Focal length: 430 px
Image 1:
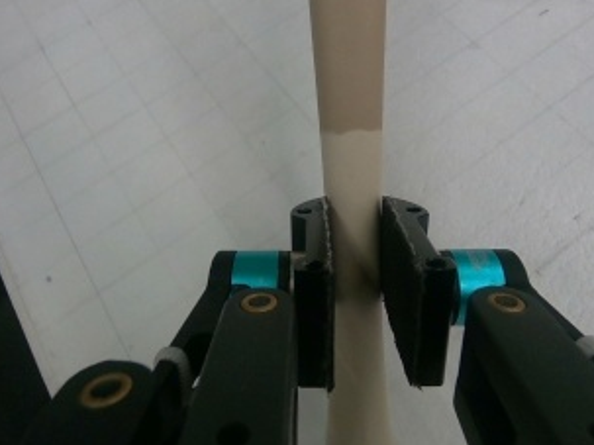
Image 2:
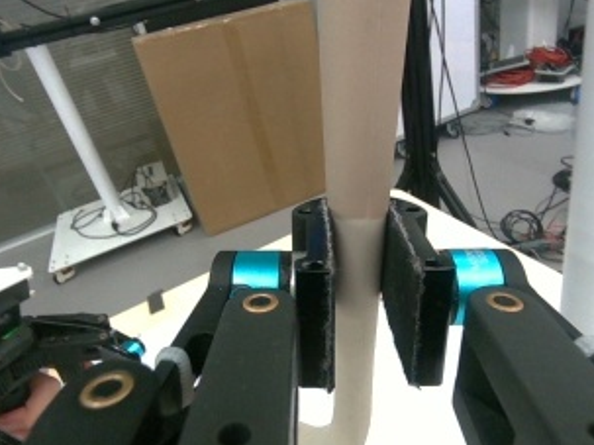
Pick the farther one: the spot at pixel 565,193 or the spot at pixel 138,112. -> spot at pixel 138,112
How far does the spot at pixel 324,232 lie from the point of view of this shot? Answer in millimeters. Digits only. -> 89
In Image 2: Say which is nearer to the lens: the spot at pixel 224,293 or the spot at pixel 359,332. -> spot at pixel 224,293
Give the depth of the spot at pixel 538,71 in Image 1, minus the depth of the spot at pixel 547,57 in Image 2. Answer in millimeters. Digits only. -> -2286
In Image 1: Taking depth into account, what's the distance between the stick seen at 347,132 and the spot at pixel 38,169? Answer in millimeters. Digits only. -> 134
